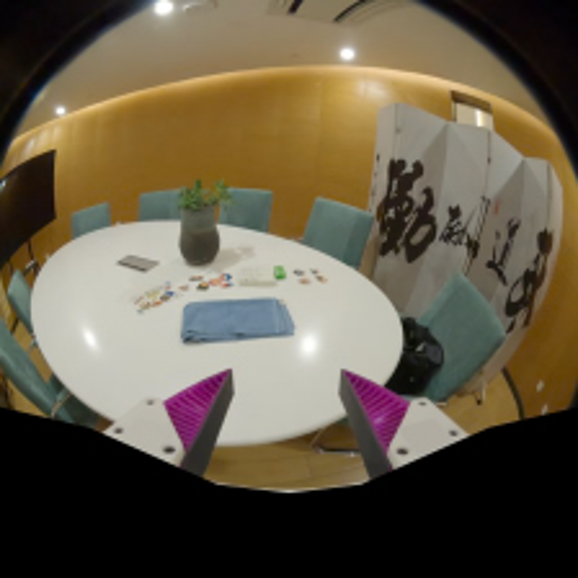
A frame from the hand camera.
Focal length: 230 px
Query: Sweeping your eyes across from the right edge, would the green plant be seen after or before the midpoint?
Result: after
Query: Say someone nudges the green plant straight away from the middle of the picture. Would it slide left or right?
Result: left
